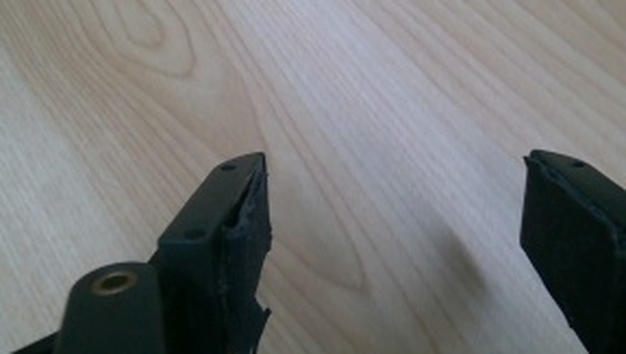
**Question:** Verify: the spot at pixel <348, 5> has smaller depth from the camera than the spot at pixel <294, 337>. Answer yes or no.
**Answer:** No.

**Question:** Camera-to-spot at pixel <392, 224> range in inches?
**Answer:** I'd estimate 4.8 inches.

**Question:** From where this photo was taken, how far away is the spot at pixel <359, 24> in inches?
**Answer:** 5.6 inches or so.

